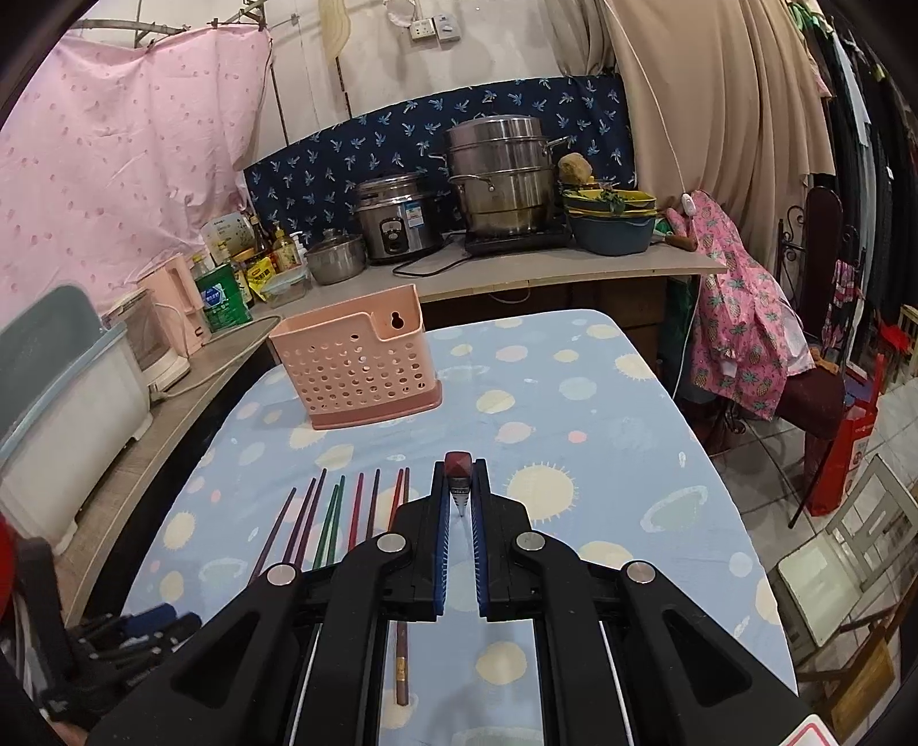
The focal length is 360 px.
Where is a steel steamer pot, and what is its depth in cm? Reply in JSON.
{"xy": [498, 159], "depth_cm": 73.7}
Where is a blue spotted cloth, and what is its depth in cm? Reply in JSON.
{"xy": [301, 187], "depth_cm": 111.0}
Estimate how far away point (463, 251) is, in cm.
98.9
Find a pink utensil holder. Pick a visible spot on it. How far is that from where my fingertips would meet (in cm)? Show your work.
Where the fingertips would meet: pixel (464, 483), depth ≈ 12.9 cm
Pink utensil holder: pixel (358, 364), depth ≈ 41.2 cm
Ahead = object depth − fingertip depth = 41.2 − 12.9 = 28.3 cm
Right of the fingertips ≈ -12.3 cm
Down from the fingertips ≈ -6.2 cm
Total distance = √(ahead² + right² + down²) = √(28.3² + (-12.3)² + (-6.2)²) = 31.5 cm
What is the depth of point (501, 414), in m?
0.415
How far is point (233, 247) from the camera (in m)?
1.039
